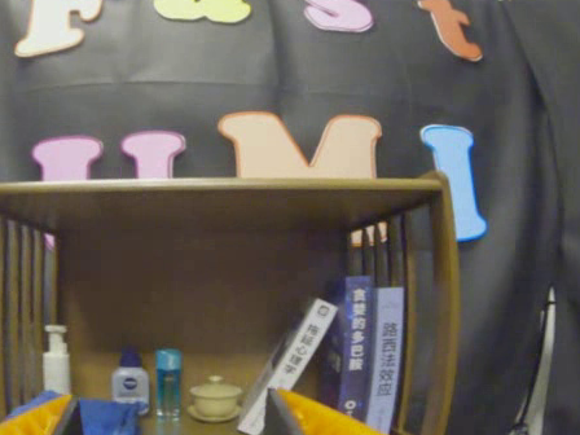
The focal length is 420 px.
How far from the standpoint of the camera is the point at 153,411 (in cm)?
61.4

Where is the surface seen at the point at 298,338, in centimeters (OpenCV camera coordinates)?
(1.8, 19.0, 56.8)

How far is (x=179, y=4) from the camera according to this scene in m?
0.91

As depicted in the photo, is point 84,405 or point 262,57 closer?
point 84,405

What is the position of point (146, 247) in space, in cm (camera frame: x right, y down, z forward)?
(-25.0, 6.1, 71.4)

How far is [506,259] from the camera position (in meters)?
0.96

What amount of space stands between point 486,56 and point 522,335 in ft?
3.05

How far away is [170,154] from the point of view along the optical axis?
0.80 meters

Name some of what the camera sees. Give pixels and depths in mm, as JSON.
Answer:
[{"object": "white pump bottle", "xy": [55, 359], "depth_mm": 547}, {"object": "lidded cup", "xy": [218, 396], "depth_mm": 581}, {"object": "blue cloth", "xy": [108, 429], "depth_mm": 412}, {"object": "small blue-capped bottle", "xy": [130, 381], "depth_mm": 593}]

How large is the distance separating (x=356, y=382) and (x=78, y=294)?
0.50m

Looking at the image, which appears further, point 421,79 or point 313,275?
point 421,79

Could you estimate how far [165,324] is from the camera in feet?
2.27

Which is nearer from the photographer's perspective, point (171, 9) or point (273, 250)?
point (273, 250)

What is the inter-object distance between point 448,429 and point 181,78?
111.1 centimetres

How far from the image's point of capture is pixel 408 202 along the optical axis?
53.7 centimetres

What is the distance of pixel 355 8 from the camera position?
1.05 metres

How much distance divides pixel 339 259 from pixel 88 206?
47.7 cm

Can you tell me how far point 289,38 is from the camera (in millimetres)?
953
